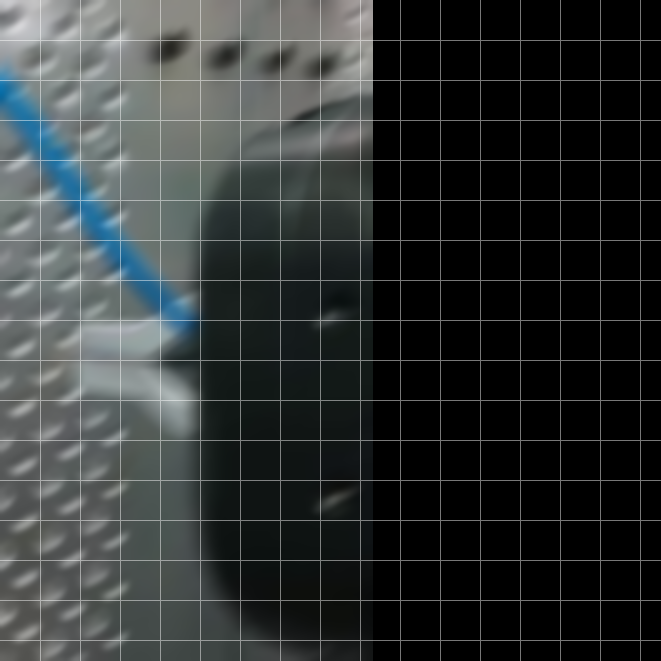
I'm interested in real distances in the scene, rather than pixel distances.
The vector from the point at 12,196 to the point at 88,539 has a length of 127 millimeters.
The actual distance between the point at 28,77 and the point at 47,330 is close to 81 millimeters.
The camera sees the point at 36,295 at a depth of 265 millimeters.
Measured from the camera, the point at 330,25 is 351 millimeters away.
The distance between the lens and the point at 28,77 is 250 millimeters.
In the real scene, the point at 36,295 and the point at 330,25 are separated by 182 millimeters, point to point.
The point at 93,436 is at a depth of 293 millimeters.
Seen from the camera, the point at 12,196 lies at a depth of 253 millimeters.
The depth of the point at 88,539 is 299 millimeters.
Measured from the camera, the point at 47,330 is 271 millimeters away.
